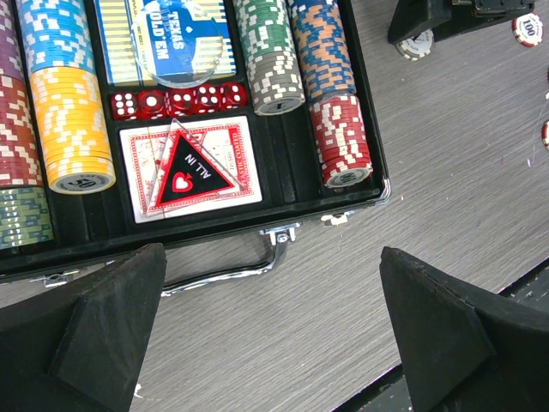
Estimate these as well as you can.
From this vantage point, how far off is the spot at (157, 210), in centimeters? 25.3 cm
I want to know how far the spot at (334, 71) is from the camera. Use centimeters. 27.7 cm
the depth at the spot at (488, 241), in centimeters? 35.9 cm
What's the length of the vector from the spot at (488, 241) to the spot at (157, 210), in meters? 0.310 m
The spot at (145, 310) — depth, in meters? 0.126 m
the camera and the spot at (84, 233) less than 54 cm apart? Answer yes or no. Yes
